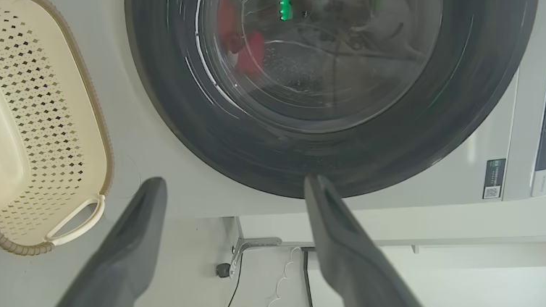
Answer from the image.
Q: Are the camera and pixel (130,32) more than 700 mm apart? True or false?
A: False.
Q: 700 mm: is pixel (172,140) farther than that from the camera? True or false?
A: False.
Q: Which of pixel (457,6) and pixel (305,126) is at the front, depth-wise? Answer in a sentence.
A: Of pixel (305,126) and pixel (457,6), the one nearer the lens is pixel (457,6).
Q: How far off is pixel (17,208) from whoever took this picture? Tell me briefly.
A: The range from the camera to pixel (17,208) is 407 mm.
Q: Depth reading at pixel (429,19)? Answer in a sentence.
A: In this image, the depth of pixel (429,19) is roughly 439 mm.
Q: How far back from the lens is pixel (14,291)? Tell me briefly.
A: The camera's distance to pixel (14,291) comes out to 479 mm.
